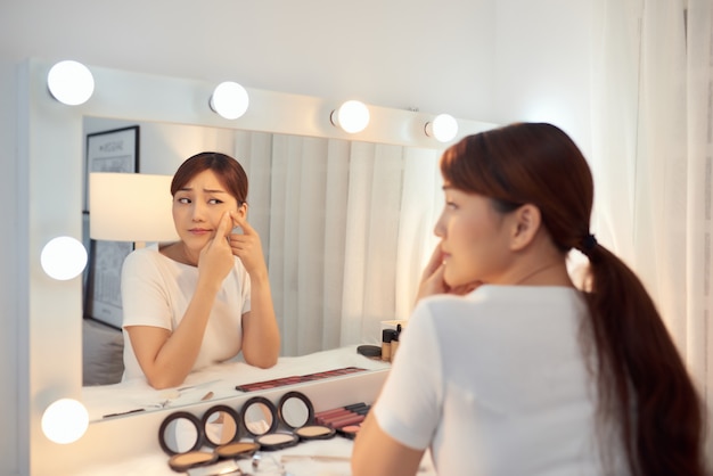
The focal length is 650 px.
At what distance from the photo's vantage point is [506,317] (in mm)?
796

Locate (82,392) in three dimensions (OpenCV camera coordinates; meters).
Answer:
(-0.52, 0.29, 1.24)

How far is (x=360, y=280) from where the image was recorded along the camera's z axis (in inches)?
64.7

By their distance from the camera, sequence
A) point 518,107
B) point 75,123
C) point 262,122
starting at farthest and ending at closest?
point 518,107
point 262,122
point 75,123

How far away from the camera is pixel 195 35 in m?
1.41

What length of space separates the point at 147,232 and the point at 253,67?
469 mm

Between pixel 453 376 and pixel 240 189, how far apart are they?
0.76m

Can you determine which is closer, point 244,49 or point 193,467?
point 193,467

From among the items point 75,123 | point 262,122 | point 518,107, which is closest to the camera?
point 75,123

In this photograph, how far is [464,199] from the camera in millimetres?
879

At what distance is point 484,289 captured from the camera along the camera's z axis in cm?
82

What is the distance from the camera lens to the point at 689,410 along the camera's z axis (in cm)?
84

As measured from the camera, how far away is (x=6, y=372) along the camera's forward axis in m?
1.23

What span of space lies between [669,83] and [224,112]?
1056 mm

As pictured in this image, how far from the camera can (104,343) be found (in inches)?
49.3

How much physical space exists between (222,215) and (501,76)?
1.07 m

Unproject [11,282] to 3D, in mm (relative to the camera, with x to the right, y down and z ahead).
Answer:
(-648, 85, 1227)

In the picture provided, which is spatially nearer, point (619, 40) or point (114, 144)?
point (114, 144)

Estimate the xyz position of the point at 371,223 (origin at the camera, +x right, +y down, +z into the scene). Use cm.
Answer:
(4, -4, 166)

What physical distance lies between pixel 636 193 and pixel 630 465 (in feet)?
3.26

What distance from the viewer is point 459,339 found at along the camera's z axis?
2.56 ft

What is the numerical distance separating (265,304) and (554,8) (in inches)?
47.0

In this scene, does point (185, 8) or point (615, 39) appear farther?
point (615, 39)
